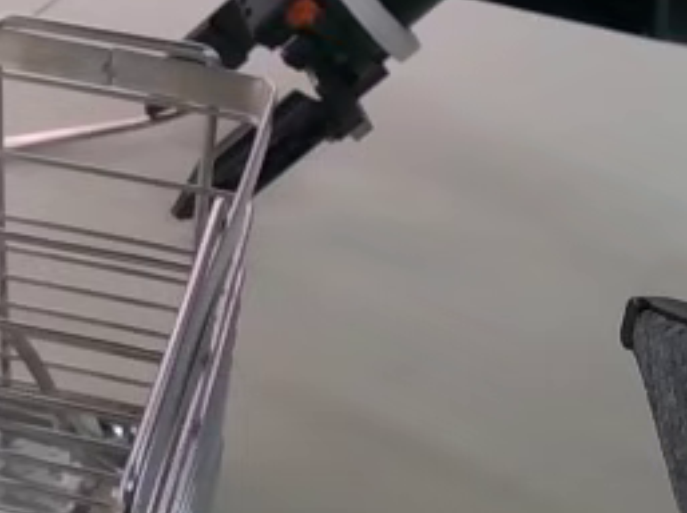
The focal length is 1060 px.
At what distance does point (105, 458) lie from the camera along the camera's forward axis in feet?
0.98

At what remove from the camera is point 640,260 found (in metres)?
0.46

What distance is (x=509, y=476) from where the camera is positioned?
34.4cm

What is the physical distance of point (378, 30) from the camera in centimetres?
38.6

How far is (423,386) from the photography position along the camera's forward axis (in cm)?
36.9
